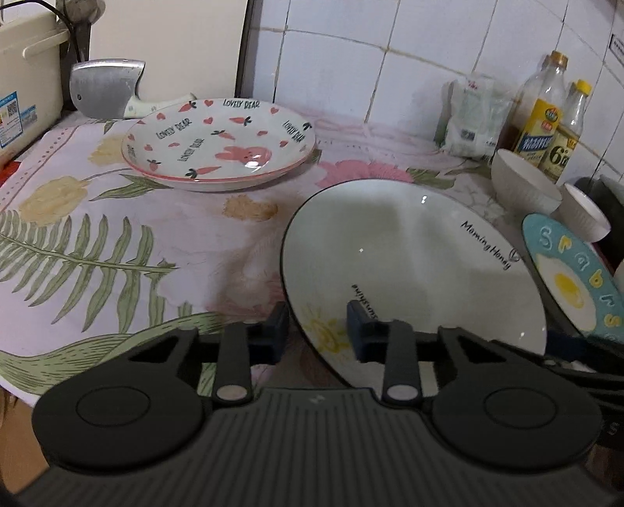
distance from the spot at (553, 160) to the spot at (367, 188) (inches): 18
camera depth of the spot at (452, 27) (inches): 12
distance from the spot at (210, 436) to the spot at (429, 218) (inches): 10
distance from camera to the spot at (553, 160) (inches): 16
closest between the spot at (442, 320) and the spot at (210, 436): spot at (210, 436)
